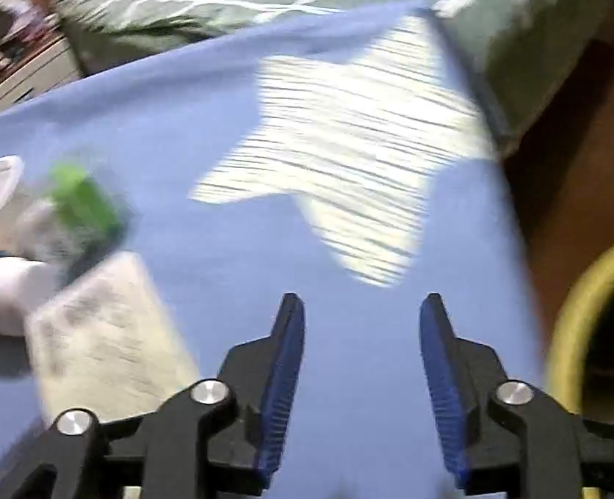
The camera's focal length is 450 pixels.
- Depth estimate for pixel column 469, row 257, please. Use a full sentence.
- The camera is separated from pixel column 469, row 257 by 0.202 meters.
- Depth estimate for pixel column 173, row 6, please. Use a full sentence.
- The camera is separated from pixel column 173, row 6 by 1.133 meters.
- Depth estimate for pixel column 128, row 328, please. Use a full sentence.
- The camera is separated from pixel column 128, row 328 by 0.185 meters.
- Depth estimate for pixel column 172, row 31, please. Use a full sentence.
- The camera is separated from pixel column 172, row 31 by 1.067 meters.
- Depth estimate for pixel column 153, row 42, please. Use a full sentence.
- The camera is separated from pixel column 153, row 42 by 1.124 meters.
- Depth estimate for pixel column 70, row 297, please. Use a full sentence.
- The camera is separated from pixel column 70, row 297 by 0.207 meters.
